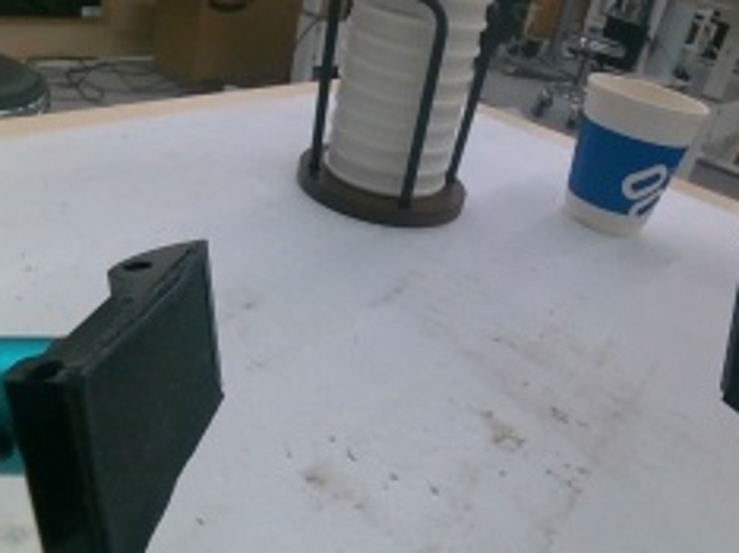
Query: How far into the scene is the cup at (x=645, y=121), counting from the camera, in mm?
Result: Its depth is about 420 millimetres.
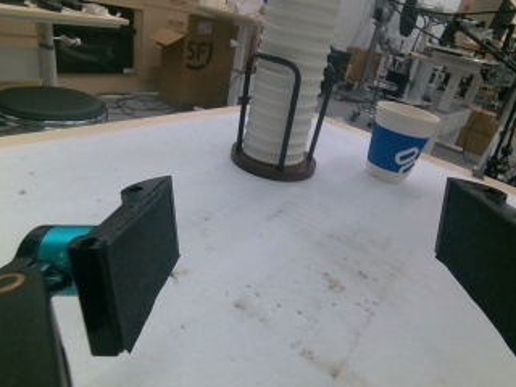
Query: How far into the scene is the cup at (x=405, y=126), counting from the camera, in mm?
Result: Its depth is about 424 millimetres.
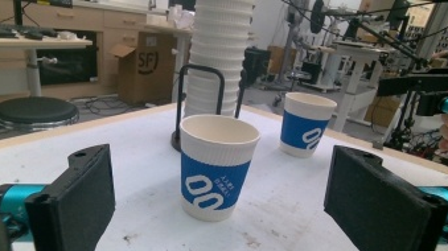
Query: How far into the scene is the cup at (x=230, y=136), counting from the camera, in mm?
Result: Its depth is about 302 millimetres.
